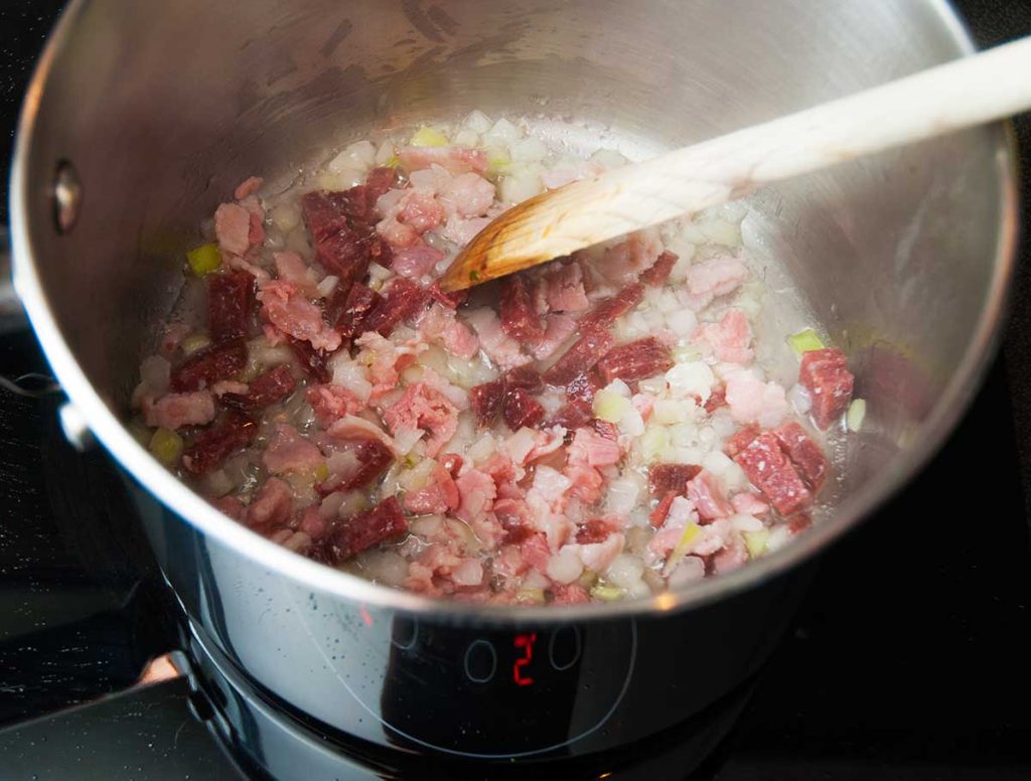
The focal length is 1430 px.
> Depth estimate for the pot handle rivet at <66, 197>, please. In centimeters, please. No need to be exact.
28 cm from the camera.
